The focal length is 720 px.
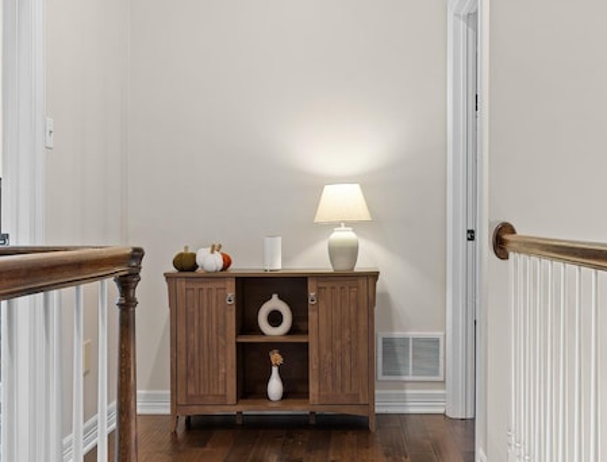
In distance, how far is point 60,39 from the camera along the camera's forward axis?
312cm

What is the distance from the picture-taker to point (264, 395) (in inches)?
151

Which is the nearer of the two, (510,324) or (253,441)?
(510,324)

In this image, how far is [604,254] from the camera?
1.51 m

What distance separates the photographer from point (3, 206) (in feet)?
9.16

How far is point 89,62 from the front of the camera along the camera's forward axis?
3.47 meters

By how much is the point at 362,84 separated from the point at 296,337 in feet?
4.72

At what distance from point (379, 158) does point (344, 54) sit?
61 cm

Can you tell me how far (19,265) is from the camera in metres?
1.12

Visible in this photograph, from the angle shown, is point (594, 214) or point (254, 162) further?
point (254, 162)

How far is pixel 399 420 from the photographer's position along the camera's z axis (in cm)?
381

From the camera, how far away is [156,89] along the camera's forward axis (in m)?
4.08

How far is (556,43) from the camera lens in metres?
2.68

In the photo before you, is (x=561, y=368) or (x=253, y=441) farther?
(x=253, y=441)

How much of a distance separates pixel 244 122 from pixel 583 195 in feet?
6.61

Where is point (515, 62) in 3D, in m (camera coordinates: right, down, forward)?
(0.80, -0.63, 2.68)

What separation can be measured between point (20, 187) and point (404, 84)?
2.11 metres

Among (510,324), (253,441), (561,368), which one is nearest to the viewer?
(561,368)

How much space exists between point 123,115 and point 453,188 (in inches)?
71.8

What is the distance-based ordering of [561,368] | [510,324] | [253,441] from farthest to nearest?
[253,441] > [510,324] > [561,368]

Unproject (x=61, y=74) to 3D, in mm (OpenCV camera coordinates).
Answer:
(-1021, -660, 3135)

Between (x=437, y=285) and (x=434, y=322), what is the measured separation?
204 millimetres

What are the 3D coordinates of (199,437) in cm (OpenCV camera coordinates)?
(-51, 102, 357)
